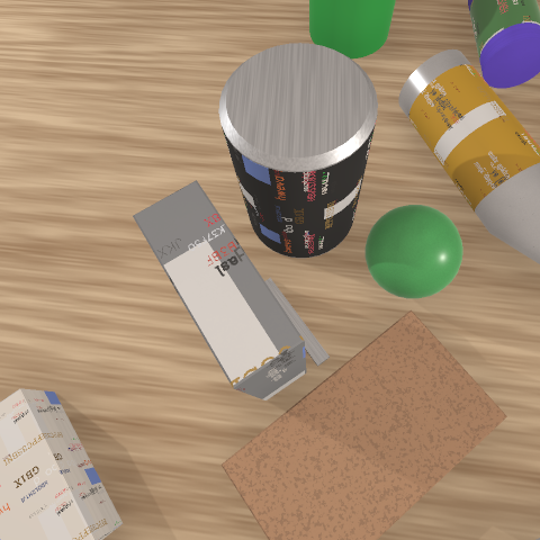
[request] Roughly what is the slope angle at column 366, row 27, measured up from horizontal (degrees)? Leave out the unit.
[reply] 89
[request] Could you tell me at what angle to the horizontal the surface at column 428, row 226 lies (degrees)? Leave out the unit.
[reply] 8
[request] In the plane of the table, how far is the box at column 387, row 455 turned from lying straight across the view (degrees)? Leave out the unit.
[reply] 36
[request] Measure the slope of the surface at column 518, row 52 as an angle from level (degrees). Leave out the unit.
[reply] 90
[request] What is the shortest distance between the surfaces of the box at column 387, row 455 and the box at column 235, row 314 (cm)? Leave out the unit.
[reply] 1.1
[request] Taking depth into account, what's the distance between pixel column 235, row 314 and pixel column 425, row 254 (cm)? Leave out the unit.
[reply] 11.7
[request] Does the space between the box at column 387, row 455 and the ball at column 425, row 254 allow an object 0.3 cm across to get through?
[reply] Yes.
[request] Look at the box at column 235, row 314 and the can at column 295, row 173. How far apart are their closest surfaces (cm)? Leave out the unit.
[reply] 2.4
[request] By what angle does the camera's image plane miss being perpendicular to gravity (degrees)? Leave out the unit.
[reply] 21
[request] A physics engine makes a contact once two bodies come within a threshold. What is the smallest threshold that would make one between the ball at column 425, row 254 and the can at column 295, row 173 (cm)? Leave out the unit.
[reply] 1.5
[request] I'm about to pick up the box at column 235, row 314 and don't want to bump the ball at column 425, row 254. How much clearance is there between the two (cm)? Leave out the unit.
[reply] 6.4
